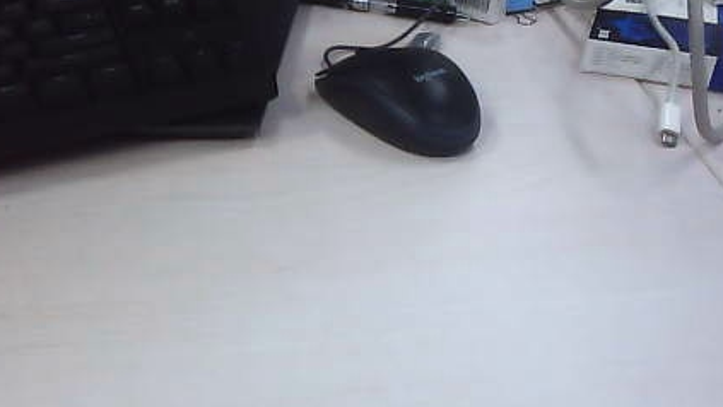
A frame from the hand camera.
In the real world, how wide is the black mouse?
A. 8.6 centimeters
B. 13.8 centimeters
A
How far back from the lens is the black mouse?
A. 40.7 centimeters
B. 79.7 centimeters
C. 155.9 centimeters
A
